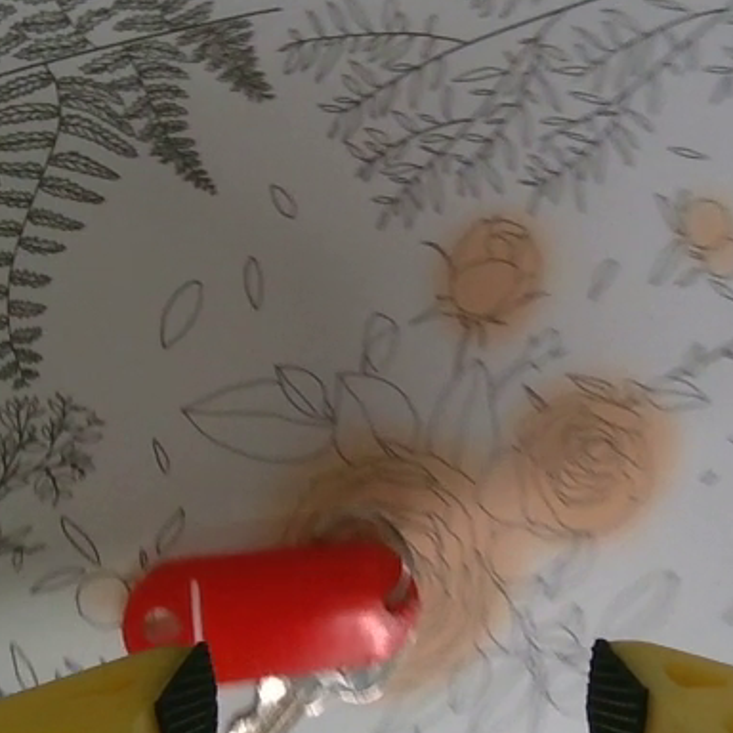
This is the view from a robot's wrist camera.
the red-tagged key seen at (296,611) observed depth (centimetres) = 12
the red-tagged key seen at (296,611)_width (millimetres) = 21
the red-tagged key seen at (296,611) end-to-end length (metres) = 0.05
